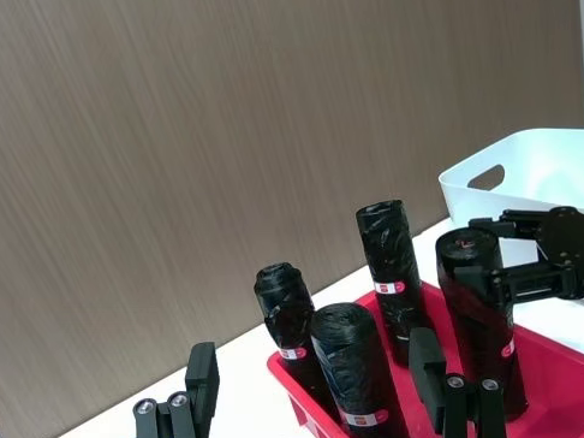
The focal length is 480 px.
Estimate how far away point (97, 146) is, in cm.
49.8
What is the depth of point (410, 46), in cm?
65.2
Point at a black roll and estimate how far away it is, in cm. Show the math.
Pixel: (344, 329)
Endpoints: (331, 392), (390, 373)
Size in pixels = sqrt((390 - 331)^2 + (392 - 373)^2) = 62 px
True size: about 4.0 cm
Distance from the camera = focal length * true size / size in pixels = 480 * 4.0 / 62 = 31.0 cm
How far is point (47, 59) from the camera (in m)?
0.464
